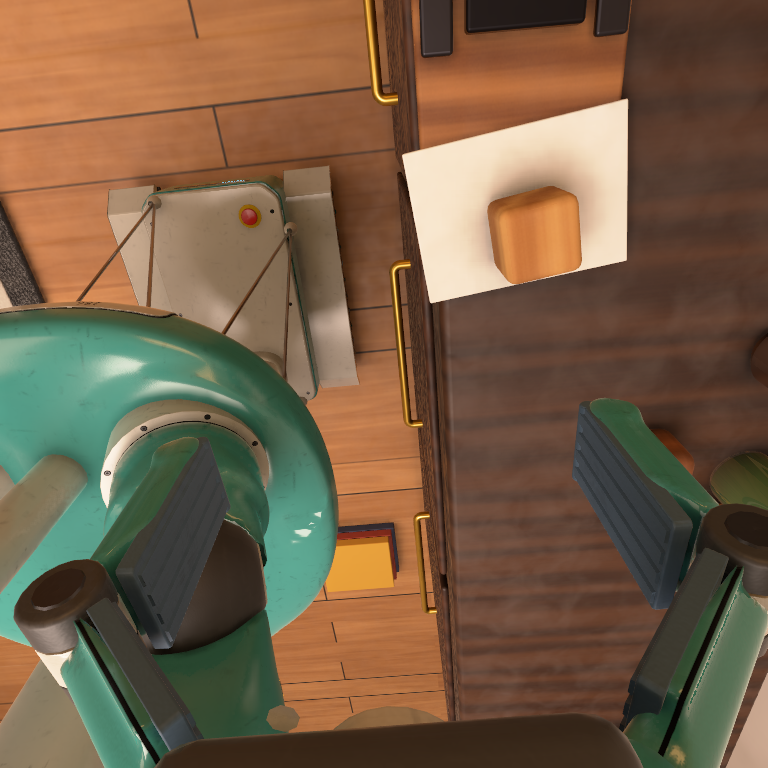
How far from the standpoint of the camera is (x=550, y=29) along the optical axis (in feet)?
1.199

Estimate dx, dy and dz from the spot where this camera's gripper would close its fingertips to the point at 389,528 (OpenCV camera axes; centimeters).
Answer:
(1.6, 48.1, 158.0)

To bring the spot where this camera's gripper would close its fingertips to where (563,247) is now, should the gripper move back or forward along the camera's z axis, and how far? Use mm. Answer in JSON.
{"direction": "forward", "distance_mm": 244}

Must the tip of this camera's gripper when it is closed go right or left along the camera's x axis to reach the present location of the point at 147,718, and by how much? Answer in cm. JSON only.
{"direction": "left", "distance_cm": 3.6}

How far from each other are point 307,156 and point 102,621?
1.256 meters

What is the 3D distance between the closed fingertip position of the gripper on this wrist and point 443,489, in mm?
564

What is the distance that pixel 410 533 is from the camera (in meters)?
1.768

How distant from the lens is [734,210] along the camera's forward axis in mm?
437

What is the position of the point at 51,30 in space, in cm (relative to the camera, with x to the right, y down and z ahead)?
(-71.5, -76.0, 106.5)

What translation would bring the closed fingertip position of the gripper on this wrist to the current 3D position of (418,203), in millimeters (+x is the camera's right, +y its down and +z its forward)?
(26, -172, 284)

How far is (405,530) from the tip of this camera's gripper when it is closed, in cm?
170.3

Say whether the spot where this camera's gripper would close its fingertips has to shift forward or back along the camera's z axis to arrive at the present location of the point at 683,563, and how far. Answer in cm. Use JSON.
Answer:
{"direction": "back", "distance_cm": 3.6}

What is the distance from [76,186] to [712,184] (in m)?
1.338

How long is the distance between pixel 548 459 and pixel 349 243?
893 mm

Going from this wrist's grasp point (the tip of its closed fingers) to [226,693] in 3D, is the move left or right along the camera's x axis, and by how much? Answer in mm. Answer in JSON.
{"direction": "left", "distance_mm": 95}

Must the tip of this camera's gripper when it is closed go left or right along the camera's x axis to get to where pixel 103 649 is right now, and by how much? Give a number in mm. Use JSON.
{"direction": "left", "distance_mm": 47}

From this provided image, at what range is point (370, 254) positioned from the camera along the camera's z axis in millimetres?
1298

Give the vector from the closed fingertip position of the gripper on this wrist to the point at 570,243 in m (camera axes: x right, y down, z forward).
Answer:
(0.139, -0.126, 0.243)

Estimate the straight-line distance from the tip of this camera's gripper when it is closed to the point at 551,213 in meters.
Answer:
0.299

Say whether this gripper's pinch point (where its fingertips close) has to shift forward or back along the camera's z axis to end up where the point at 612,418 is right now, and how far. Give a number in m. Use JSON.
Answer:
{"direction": "back", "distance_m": 0.018}
